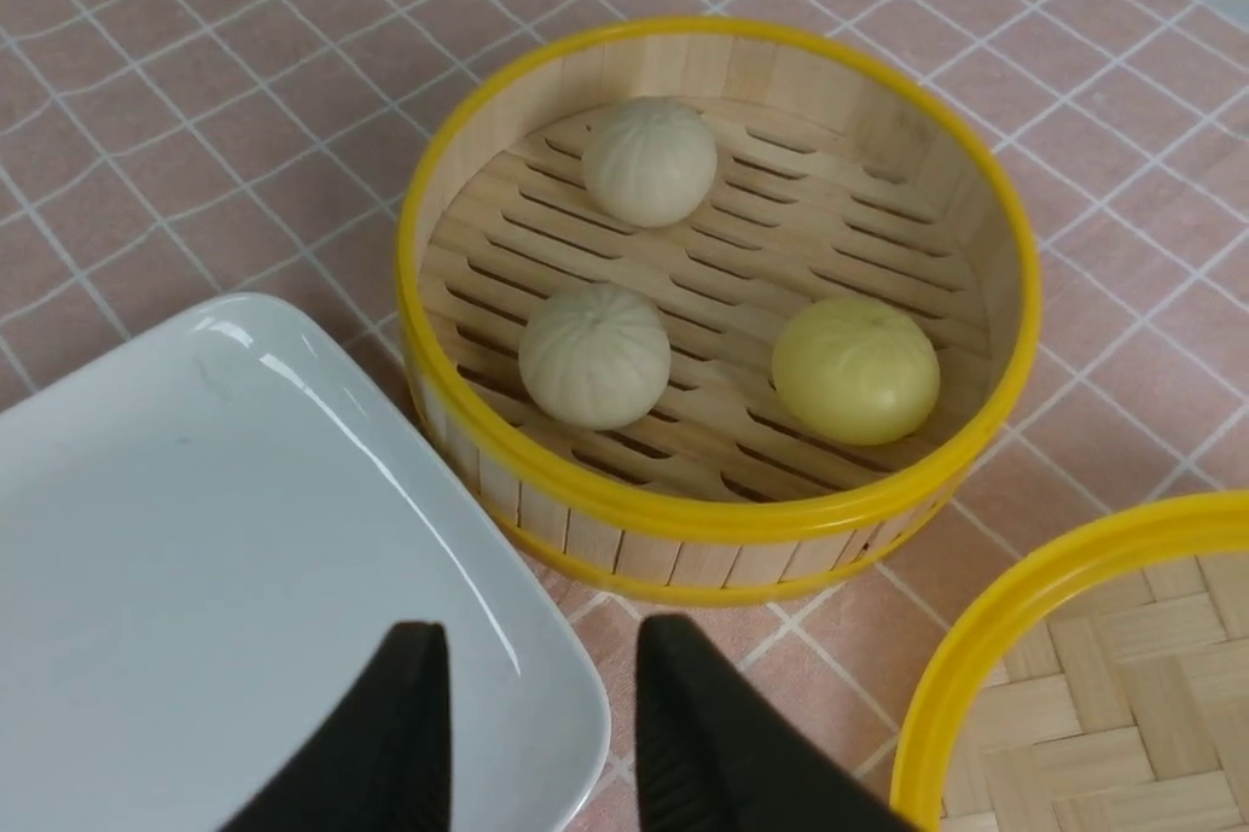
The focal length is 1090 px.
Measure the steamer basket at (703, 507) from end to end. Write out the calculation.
Actual size ≈ 21.5 cm
Edges: (400, 311), (1038, 311)
Size in the image = 1038 − 400 = 638 px
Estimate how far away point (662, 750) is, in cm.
10.3
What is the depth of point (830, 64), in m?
0.442
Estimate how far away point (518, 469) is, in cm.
34.9
